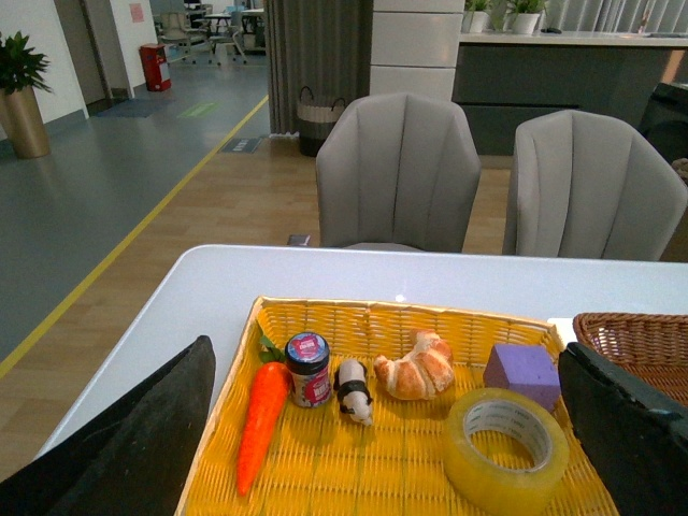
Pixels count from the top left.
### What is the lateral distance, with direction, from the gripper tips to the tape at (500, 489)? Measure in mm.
right 128

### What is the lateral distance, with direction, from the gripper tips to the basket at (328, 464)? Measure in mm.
left 24

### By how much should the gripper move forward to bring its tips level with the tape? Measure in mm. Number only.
145

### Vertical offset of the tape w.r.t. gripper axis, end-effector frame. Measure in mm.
down 286

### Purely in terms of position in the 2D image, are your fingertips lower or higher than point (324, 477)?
higher

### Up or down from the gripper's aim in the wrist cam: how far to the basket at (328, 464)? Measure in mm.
down 323

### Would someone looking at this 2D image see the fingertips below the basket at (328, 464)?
no

